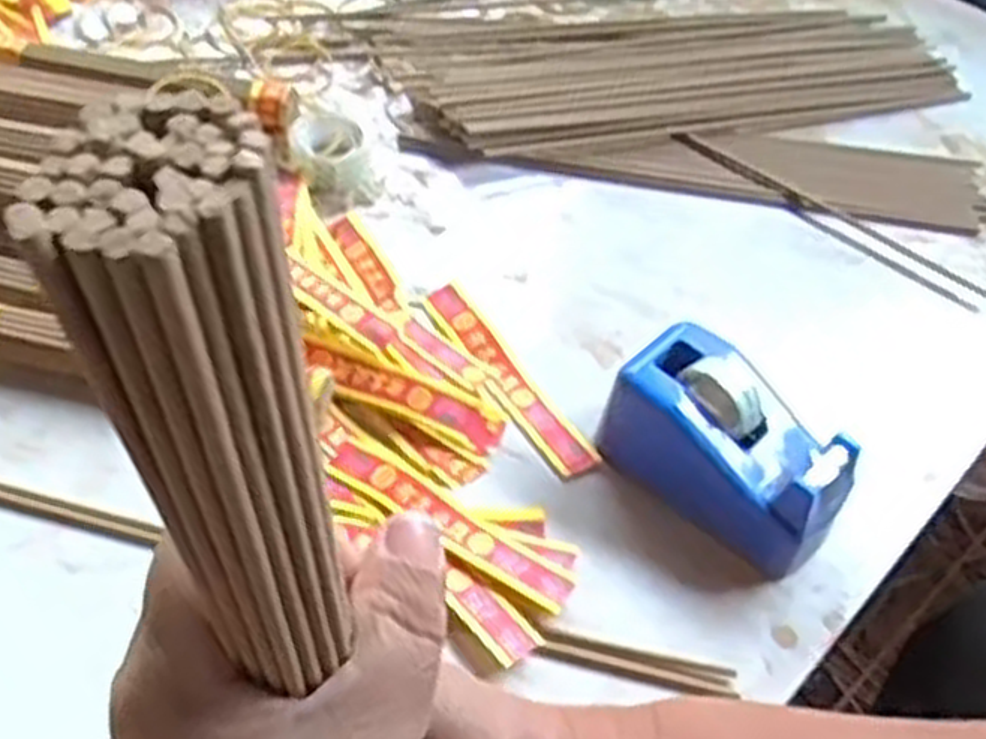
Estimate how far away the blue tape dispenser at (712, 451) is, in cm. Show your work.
Edge pixels: (620, 368), (833, 522)
Physical span ≈ 11.0 cm
Apparent span = √((833 - 620)² + (522 - 368)²) = 263 px
Focal length ≈ 1140 px
Depth = focal length × physical span / apparent span = 1140 × 11.0 / 263 = 47.7 cm
